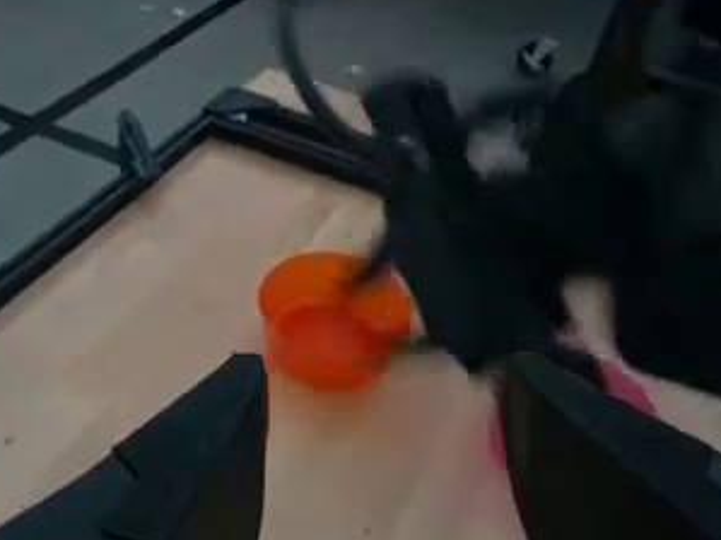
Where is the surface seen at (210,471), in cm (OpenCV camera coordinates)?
(-1.4, 1.8, 7.1)

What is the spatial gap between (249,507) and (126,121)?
28.74 inches

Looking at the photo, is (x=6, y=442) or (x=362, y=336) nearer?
(x=6, y=442)

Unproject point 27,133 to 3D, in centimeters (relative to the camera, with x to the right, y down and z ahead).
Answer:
(-92.0, -37.6, 209.7)

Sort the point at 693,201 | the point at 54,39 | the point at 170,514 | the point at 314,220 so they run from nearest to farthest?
the point at 170,514 → the point at 693,201 → the point at 314,220 → the point at 54,39

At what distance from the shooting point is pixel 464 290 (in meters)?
0.29

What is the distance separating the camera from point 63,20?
2682 millimetres

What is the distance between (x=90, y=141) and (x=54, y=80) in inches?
14.65

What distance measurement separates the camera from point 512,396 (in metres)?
0.10

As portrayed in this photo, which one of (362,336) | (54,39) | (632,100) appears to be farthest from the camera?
(54,39)

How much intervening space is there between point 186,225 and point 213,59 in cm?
205.2

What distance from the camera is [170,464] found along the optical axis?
7.1 cm

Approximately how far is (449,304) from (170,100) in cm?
223.0

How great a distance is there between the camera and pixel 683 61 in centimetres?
26.1

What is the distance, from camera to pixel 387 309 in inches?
25.66

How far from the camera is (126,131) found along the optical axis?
0.76 meters

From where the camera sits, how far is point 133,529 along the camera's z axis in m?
0.06

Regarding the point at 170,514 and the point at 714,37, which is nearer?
the point at 170,514

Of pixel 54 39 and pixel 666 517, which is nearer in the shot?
pixel 666 517

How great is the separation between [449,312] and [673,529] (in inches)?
9.12

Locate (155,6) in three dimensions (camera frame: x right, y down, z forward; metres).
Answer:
(-0.777, -0.998, 2.889)

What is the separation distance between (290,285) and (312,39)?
239.3cm

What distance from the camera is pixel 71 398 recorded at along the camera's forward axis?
0.55 meters
